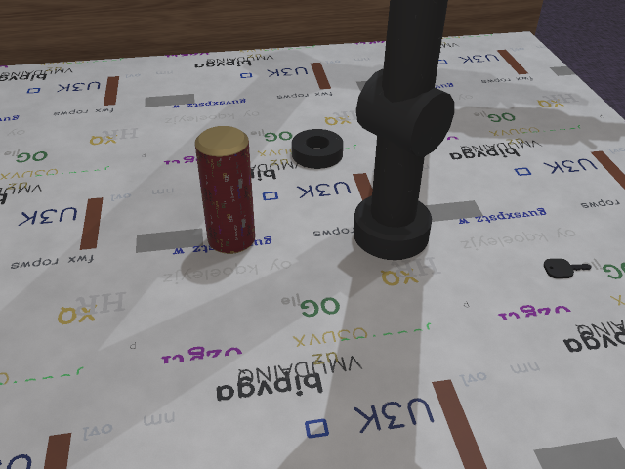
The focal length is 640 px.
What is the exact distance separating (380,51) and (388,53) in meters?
0.553

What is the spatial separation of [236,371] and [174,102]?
1.702 feet

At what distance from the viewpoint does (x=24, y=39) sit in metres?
1.024

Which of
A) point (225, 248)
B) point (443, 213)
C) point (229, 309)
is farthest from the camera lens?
point (443, 213)

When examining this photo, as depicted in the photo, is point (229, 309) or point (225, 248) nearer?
point (229, 309)

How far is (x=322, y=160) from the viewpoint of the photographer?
2.675ft

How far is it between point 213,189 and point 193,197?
14.4 cm

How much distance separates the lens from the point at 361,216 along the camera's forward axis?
2.269 feet

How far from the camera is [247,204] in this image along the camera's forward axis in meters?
0.663

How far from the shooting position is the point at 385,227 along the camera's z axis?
678 millimetres

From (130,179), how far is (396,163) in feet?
1.178

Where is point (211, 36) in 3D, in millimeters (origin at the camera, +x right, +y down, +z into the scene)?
(-171, -334, 1073)

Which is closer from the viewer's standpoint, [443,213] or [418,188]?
[418,188]

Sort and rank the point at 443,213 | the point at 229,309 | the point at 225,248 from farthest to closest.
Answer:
the point at 443,213 > the point at 225,248 > the point at 229,309

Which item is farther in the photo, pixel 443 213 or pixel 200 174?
pixel 443 213

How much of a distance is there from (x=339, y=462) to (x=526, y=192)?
0.437m

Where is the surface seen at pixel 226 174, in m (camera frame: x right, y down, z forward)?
(-0.085, -0.059, 0.623)

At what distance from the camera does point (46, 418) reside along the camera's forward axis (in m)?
0.536

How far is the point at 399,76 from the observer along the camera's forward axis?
570 millimetres

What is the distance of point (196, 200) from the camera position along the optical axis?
30.28 inches

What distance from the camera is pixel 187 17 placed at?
1045mm

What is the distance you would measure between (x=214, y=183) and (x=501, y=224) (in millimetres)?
337

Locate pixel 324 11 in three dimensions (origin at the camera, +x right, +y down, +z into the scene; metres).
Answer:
(0.021, -0.378, 1.078)
